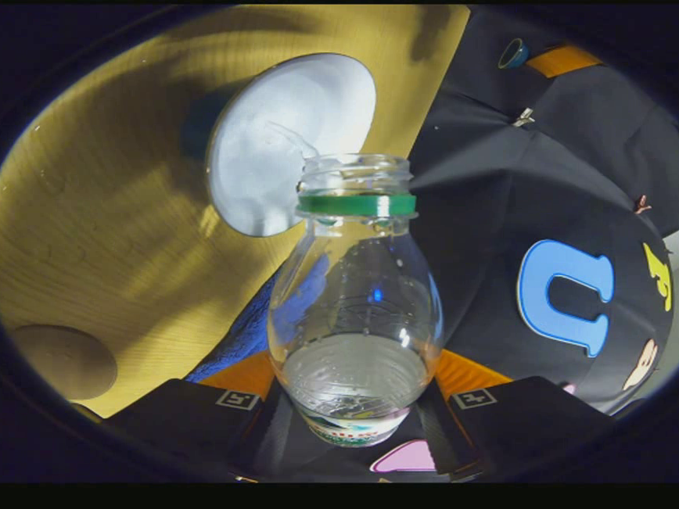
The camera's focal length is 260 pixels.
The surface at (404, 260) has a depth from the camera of 3 inches.
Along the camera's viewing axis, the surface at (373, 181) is 3 inches out.
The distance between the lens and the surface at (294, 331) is 3 inches.
